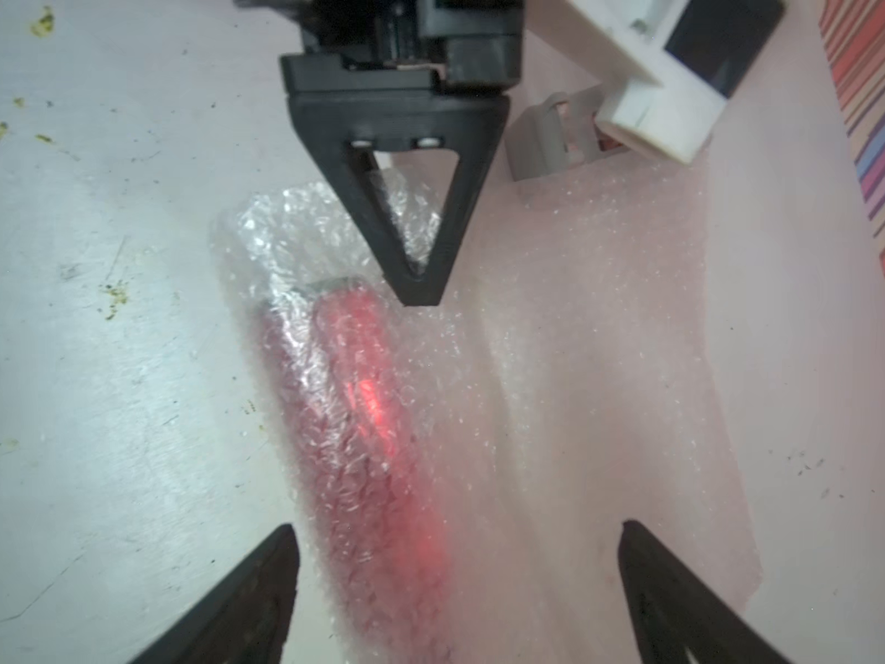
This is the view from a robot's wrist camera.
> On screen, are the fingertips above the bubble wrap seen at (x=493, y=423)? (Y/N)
N
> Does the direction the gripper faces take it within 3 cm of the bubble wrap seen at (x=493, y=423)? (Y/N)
N
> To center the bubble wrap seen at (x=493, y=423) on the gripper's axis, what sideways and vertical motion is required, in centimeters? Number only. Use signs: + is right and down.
(1.5, 5.6)
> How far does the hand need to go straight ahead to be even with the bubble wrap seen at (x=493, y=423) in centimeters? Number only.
11.3
